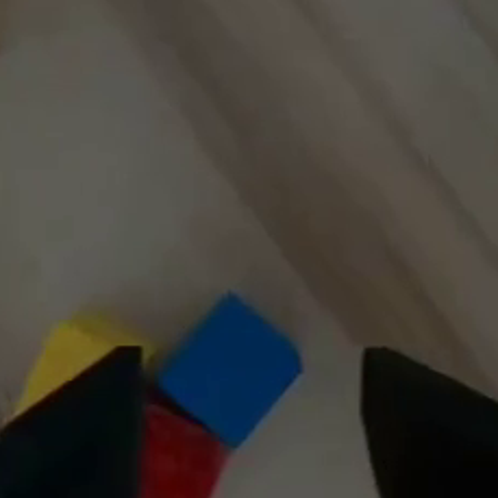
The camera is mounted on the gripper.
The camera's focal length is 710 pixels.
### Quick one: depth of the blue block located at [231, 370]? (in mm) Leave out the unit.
194

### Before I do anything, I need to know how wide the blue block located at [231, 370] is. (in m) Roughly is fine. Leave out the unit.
0.03

